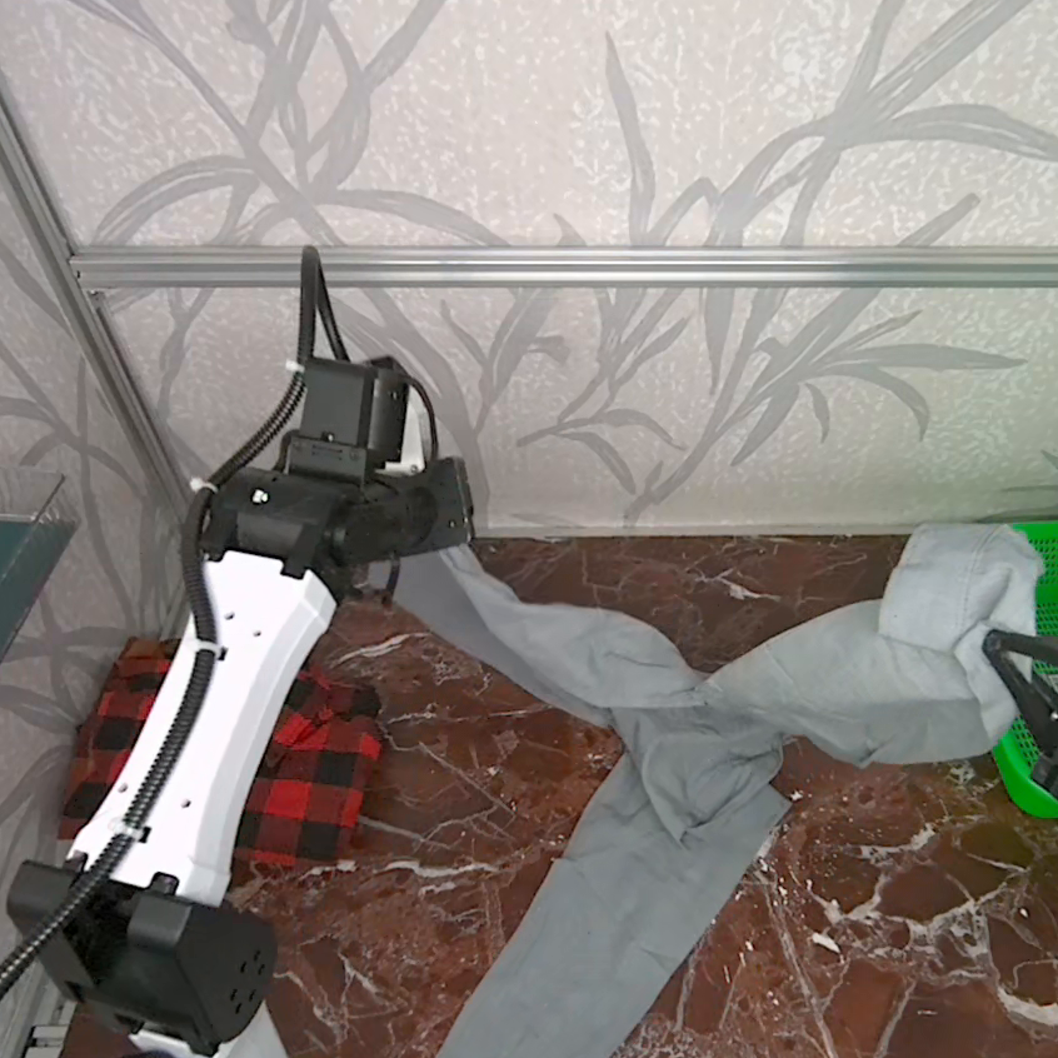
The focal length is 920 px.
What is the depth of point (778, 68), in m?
0.849
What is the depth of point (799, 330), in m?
1.064
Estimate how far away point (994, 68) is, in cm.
84.9
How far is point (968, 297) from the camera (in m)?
1.034
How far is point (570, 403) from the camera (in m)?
1.142
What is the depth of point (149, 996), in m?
0.471
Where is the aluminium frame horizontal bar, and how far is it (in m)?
(88, 263), 0.964 m
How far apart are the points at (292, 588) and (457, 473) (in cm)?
21.5
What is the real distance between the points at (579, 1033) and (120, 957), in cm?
47.9
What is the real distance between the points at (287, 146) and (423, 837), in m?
0.703
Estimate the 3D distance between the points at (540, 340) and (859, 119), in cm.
40.0
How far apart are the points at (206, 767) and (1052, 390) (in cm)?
106.6
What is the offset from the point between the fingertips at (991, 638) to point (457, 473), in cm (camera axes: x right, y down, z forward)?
-33.9, -12.0, 13.7
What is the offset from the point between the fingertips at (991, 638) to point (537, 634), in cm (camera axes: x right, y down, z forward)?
-28.8, 0.3, 27.5
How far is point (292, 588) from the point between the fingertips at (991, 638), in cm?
40.4
